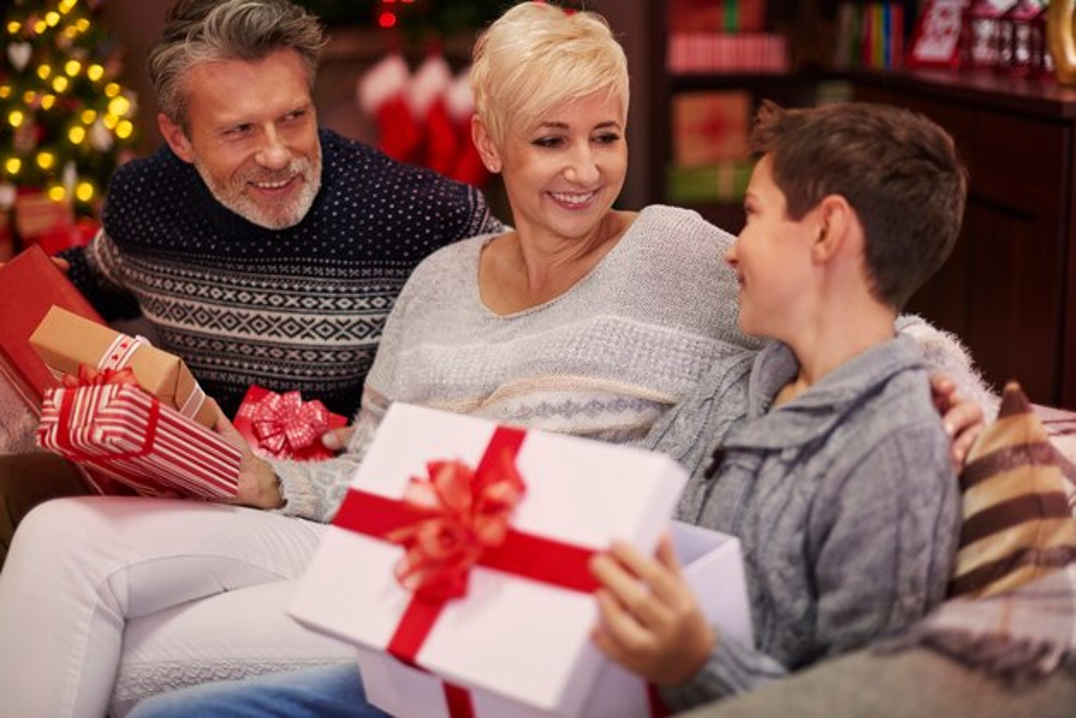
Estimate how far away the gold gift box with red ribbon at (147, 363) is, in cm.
188.2
